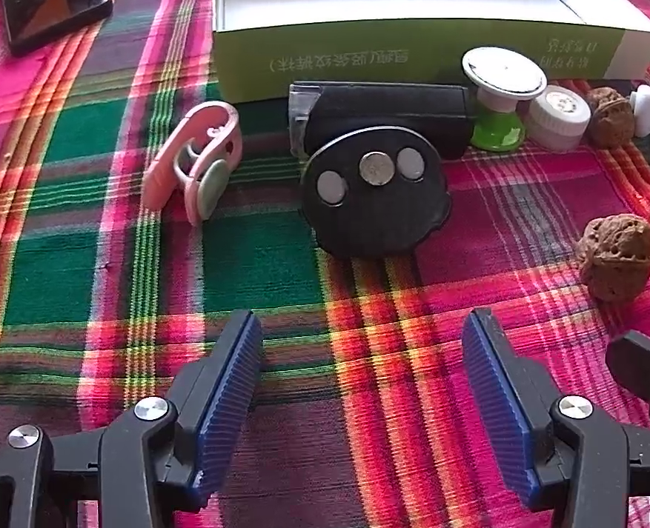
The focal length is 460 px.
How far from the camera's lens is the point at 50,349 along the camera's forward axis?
125 mm

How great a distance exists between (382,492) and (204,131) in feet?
0.435

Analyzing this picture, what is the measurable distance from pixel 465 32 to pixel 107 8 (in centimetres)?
22.0

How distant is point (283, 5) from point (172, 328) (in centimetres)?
19.5

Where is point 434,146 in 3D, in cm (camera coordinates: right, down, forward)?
(3.9, -4.2, 15.6)

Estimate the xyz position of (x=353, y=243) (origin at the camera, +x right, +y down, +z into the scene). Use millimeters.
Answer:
(8, -6, 138)

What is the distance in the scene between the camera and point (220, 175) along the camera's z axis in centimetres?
14.9

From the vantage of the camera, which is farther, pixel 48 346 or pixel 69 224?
pixel 69 224

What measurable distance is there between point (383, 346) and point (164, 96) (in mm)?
146

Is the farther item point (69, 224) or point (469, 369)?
point (69, 224)

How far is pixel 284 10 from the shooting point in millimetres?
228

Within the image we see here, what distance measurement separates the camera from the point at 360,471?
11.0 centimetres

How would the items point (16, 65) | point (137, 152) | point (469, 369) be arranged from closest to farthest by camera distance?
point (469, 369), point (137, 152), point (16, 65)

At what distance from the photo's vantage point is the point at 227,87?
0.567ft

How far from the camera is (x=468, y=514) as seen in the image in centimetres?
10.2

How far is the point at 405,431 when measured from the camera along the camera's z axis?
115 mm

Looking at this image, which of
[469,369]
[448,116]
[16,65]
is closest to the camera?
[469,369]

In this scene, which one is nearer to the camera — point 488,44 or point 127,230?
point 127,230

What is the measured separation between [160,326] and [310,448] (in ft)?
0.185

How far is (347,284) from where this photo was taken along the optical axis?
0.459 feet

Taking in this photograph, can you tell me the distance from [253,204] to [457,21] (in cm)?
11.2

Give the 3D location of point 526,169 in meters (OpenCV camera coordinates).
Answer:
(0.080, -0.036, 0.166)

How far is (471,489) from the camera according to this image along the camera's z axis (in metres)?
0.106
